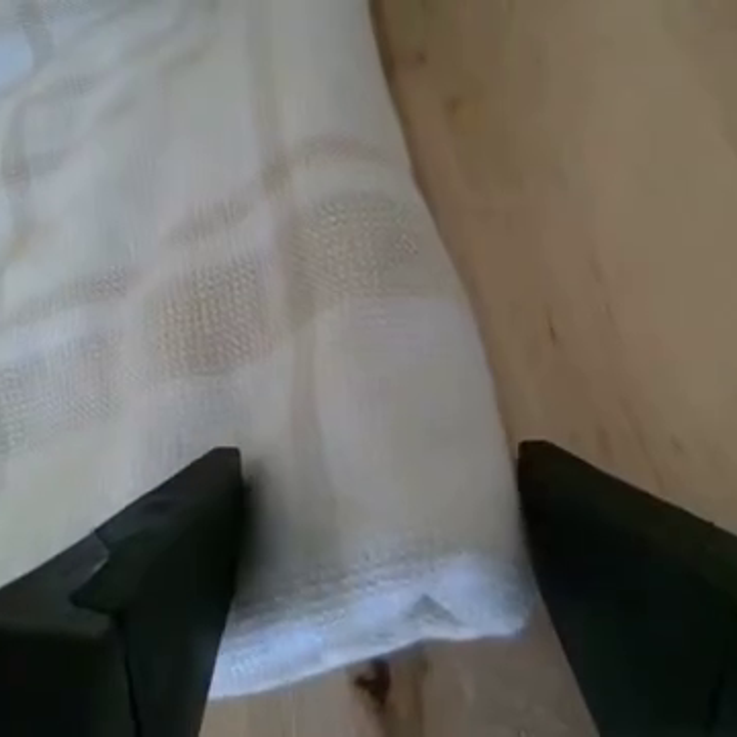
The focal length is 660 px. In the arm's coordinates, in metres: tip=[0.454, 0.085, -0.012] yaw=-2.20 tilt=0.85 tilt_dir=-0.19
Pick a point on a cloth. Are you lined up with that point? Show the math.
Cloth: pixel (60, 263)
Spot straight below the gripper: (381, 481)
Gap right in the picture ~ -0.068 m
Gap up in the picture ~ 0.051 m
Picture right, in the arm's axes = (cos(yaw), sin(yaw)) = (cos(-2.20), sin(-2.20)) = (-0.589, -0.808)
Picture up, in the arm's axes = (-sin(yaw), cos(yaw)) = (0.808, -0.589)
Move = gap right * picture right + gap up * picture up = -0.068 * (-0.589, -0.808) + 0.051 * (0.808, -0.589) = (0.081, 0.025) m
New position = tip + move = (0.454, 0.085) + (0.081, 0.025) = (0.535, 0.110) m
Distance to move = sqrt(0.081**2 + 0.025**2) = 0.085 m
Lined up (within 0.02 m)? 0.085 >= 0.02, so no
